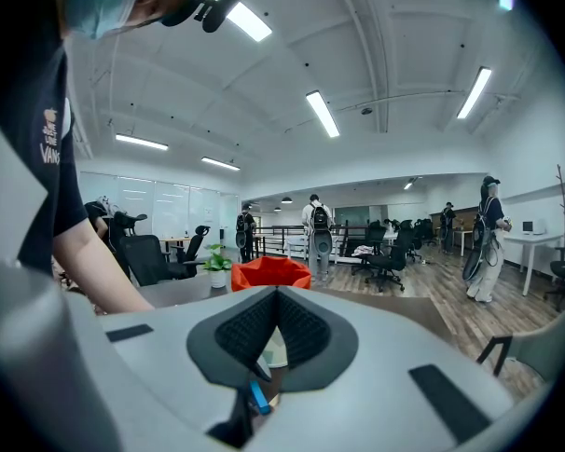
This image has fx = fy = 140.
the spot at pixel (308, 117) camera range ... 289 centimetres
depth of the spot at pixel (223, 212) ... 531 centimetres
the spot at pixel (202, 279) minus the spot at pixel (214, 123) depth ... -216 centimetres
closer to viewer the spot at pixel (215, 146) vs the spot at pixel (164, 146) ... the spot at pixel (164, 146)
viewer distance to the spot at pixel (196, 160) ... 418 centimetres
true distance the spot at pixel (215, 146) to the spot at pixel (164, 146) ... 183 centimetres
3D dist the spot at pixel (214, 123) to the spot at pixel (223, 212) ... 326 centimetres
